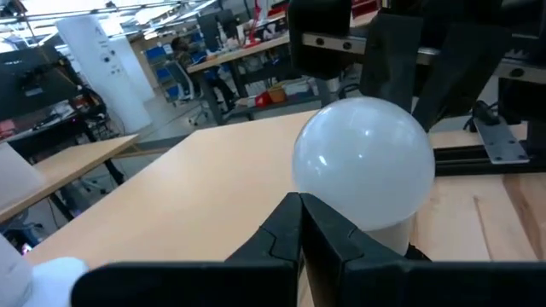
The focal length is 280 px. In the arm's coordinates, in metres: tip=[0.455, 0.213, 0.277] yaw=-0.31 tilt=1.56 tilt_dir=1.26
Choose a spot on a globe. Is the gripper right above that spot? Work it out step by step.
Globe: pixel (363, 162)
Going straight down, the gripper lands: below the picture
Offset right in the picture ~ 0.030 m
Offset up in the picture ~ 0.013 m
Picture right, in the arm's axes = (cos(yaw), sin(yaw)) = (cos(-0.31), sin(-0.31)) = (0.952, -0.305)
Picture up, in the arm's axes = (-sin(yaw), cos(yaw)) = (0.305, 0.952)
Move = offset right * picture right + offset up * picture up = 0.030 * (0.952, -0.305) + 0.013 * (0.305, 0.952) = (0.033, 0.003) m
New position = tip + move = (0.455, 0.213) + (0.033, 0.003) = (0.488, 0.216) m
Length of the move = sqrt(0.033**2 + 0.003**2) = 0.033 m
Lined up (within 0.02 m)? 0.033 >= 0.02, so no
